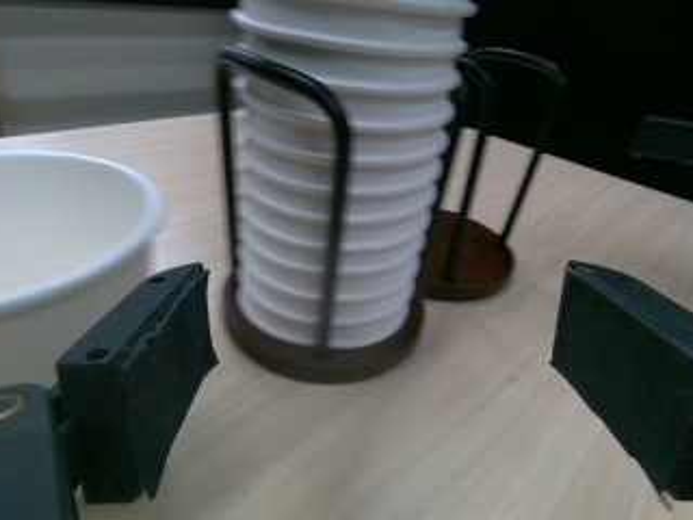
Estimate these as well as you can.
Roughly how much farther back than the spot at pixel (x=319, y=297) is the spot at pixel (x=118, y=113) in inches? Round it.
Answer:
49
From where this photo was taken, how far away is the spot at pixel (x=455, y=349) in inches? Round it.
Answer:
10
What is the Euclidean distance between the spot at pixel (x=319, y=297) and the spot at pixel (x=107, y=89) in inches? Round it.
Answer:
58
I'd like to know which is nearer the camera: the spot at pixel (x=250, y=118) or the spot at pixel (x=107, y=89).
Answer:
spot at pixel (x=250, y=118)
